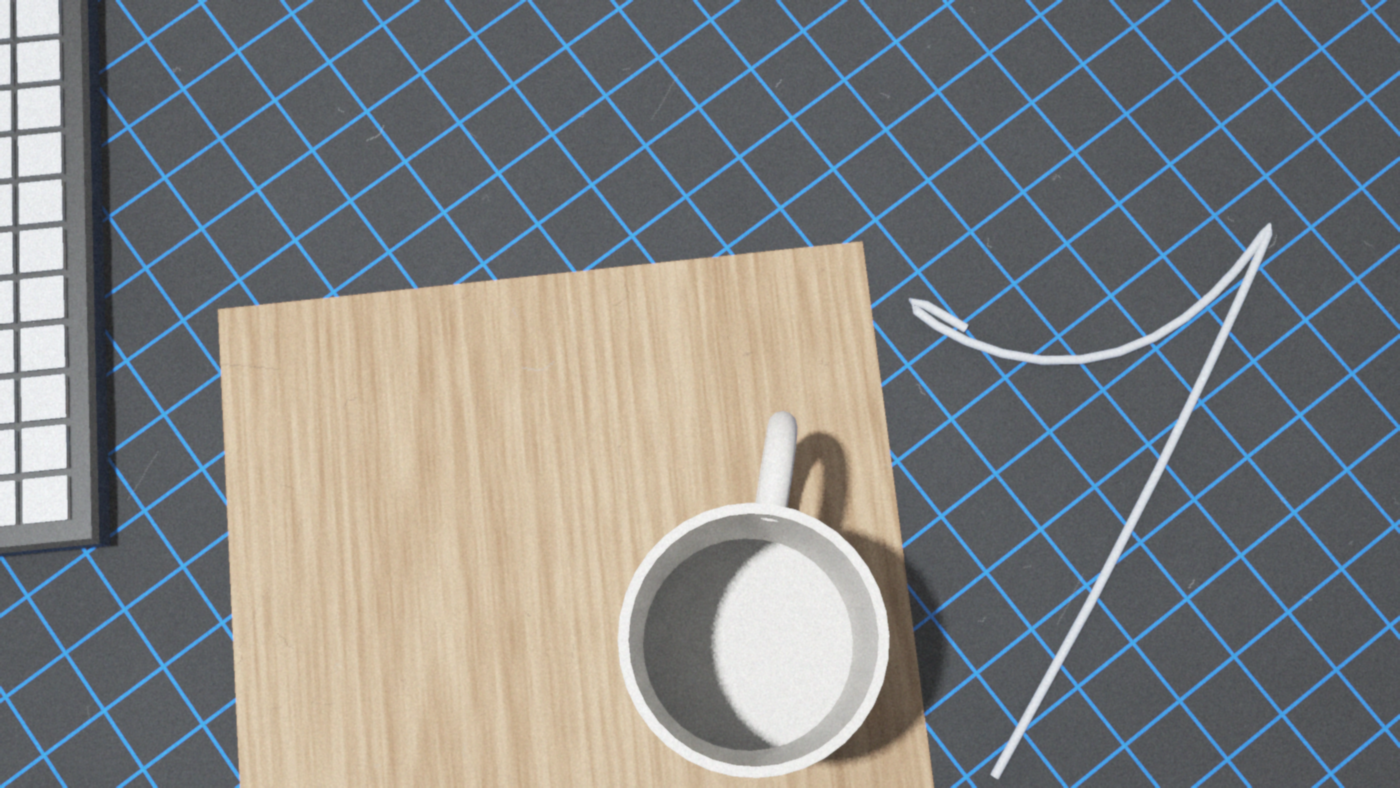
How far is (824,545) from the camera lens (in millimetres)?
474

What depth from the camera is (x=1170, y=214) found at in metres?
0.569

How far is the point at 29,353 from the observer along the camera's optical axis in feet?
1.795

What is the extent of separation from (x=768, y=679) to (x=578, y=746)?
7.3cm

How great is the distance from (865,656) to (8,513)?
1.030 ft

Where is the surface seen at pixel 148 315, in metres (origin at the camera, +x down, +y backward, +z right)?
(-0.030, -0.567, -0.213)

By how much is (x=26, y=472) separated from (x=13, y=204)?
0.340ft

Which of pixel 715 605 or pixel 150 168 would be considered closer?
pixel 715 605

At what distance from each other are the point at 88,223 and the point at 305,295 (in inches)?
3.37

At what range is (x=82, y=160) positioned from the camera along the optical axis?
0.564 m

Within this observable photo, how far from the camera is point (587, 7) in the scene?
58.8 cm

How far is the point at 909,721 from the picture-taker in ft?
1.752

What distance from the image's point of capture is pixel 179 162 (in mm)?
578

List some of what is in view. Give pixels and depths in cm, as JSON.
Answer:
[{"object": "mug", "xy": [754, 631], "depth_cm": 53.7}]

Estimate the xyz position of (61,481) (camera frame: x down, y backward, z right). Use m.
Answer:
(0.032, -0.538, -0.234)

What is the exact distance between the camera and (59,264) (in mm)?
553
